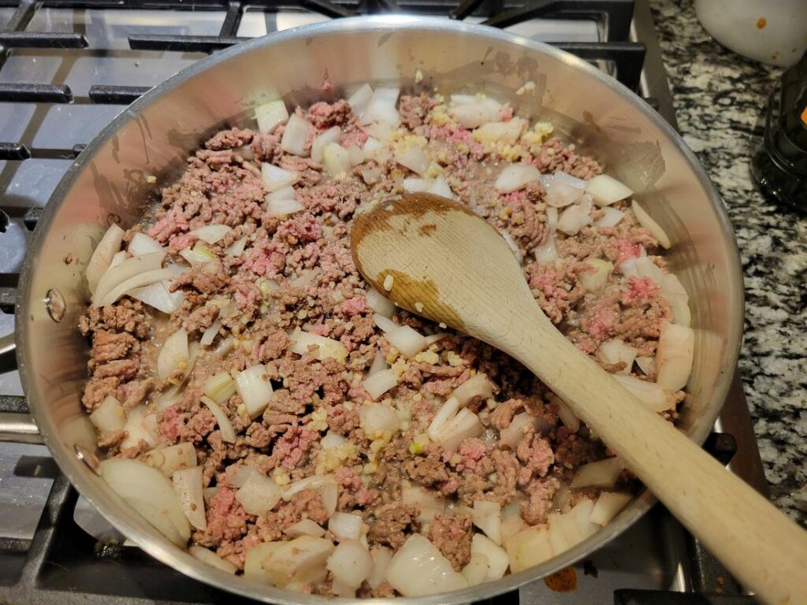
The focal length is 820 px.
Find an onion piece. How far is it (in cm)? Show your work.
Location: (150, 488)
Edge pixels: (109, 458), (190, 536)
Size in the image = √((190 − 109)² + (536 − 458)²) = 112 px
Physical size ≈ 4.3 cm
Distance from the camera = focal length × physical size ÷ size in the image = 820 × 4.3 ÷ 112 = 31.5 cm
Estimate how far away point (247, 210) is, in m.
0.40
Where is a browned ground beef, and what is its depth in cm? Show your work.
Location: (338, 312)
Edge pixels: (92, 353), (669, 316)
Size in the image = √((669 − 92)² + (353 − 316)²) = 578 px
Physical size ≈ 25.5 cm
Distance from the camera = focal length × physical size ÷ size in the image = 820 × 25.5 ÷ 578 = 36.2 cm
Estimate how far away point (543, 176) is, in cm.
41.4
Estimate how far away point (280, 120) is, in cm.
42.3
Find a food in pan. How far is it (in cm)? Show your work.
Location: (361, 376)
Edge pixels: (85, 395), (685, 303)
Size in the image = √((685 − 85)² + (395 − 303)²) = 607 px
Physical size ≈ 26.4 cm
Distance from the camera = focal length × physical size ÷ size in the image = 820 × 26.4 ÷ 607 = 35.7 cm
